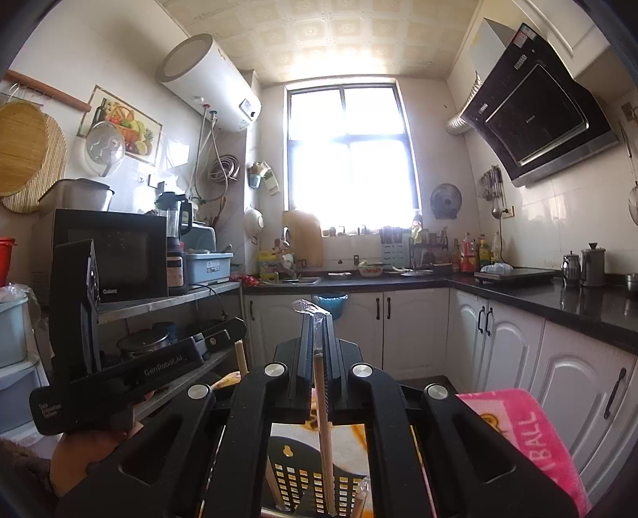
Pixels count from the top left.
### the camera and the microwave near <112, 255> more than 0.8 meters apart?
Nope

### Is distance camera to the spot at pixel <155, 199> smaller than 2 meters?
Yep

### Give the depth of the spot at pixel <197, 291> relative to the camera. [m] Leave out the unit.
1.02

